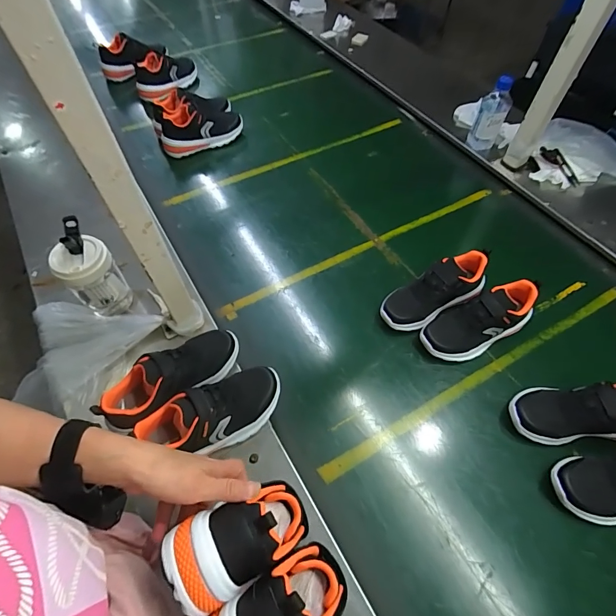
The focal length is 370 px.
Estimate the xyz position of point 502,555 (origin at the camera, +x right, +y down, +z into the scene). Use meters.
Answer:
(0.275, 0.350, 0.518)

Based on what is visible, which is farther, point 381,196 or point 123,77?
point 123,77

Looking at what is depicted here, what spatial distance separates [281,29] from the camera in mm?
1472

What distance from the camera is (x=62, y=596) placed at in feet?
0.733

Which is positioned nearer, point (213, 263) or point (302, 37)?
point (213, 263)

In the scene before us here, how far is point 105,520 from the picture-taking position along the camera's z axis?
35.8 centimetres

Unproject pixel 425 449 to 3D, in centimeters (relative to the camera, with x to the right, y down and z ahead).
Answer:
(18.8, 22.6, 58.7)

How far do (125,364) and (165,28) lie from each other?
1491 mm

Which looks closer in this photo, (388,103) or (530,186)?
(530,186)

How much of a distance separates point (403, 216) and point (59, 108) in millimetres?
814

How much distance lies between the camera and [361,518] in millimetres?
532

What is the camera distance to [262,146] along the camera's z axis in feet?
3.487

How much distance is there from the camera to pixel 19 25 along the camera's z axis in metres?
0.280

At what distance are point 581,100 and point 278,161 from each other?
3.970ft

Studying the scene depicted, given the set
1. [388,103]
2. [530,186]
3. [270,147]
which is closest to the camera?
[530,186]

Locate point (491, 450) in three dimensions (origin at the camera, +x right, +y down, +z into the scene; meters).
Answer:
(0.296, 0.230, 0.594)

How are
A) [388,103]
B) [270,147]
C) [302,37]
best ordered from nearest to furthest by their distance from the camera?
[270,147] < [388,103] < [302,37]

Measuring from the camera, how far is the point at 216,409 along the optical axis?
51.1 cm

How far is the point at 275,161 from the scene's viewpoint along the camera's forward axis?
997mm

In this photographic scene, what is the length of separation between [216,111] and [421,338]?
2.698 ft

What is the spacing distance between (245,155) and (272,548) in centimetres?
98.6

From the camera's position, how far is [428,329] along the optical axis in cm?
66.1

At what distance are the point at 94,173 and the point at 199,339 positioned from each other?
29.0cm
